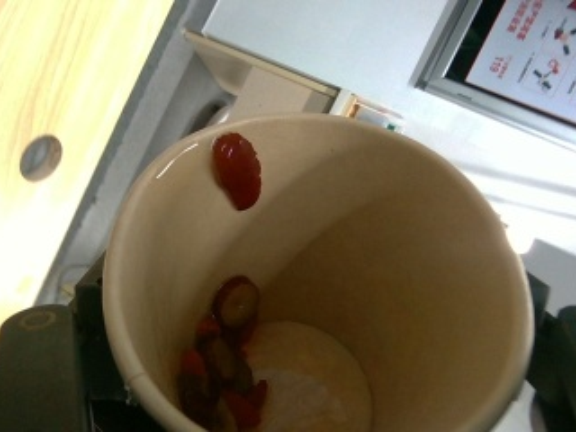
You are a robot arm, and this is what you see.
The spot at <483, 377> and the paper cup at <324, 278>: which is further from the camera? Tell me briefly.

the paper cup at <324, 278>

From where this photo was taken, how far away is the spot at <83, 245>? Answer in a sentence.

I'd estimate 1.547 m.

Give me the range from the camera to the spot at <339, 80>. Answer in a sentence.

It's roughly 1.444 m from the lens.

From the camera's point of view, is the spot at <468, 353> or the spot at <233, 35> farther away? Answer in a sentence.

I'd go with the spot at <233, 35>.

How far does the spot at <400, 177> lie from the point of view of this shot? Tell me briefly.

Somewhere near 0.099 m.

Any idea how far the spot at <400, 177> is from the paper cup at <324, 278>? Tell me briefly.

About 0.060 m, straight-line.

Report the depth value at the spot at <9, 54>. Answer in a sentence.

I'd estimate 0.282 m.

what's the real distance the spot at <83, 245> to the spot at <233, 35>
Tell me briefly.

Roughly 1.039 m in a straight line.

